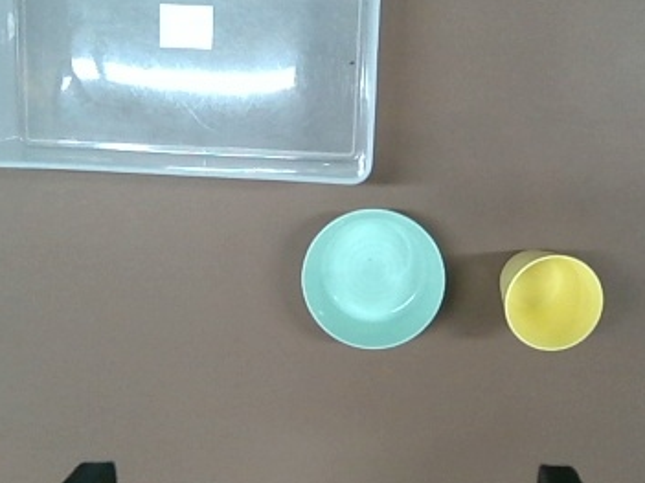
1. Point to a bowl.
(375,278)
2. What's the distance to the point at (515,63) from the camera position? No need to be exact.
About 60 cm
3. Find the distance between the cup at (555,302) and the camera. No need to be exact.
About 57 cm
